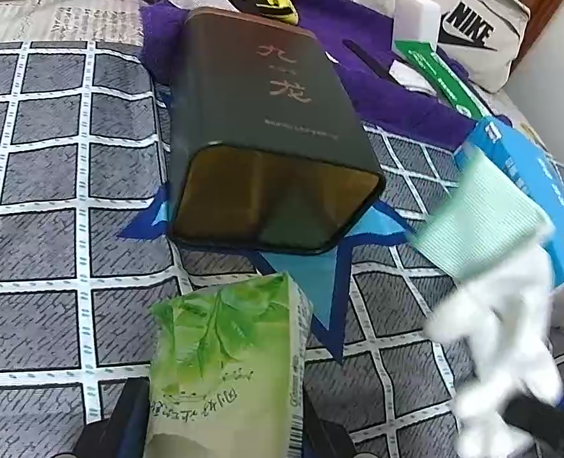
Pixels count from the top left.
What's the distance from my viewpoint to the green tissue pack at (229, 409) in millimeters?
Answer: 85 mm.
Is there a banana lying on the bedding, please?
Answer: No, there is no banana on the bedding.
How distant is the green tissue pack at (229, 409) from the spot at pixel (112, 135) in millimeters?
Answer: 157 mm.
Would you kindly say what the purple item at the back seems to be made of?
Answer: It seems to be made of soft fabric.
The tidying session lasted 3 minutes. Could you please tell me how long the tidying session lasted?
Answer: The tidying session lasted 3 minutes.
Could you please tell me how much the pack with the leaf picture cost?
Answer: I'm sorry, but the photo doesn't show what the pack cost.
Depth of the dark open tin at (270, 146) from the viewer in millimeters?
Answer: 135 mm.
